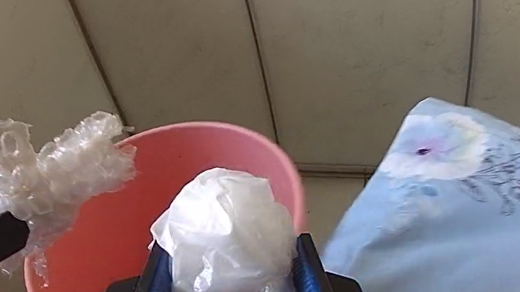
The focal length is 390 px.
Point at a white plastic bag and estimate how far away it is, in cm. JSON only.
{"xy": [224, 233], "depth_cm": 10.0}
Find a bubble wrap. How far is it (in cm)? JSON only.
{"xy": [44, 187], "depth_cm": 14.6}
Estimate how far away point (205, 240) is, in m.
0.102
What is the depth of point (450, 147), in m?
0.262
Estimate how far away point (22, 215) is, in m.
0.148
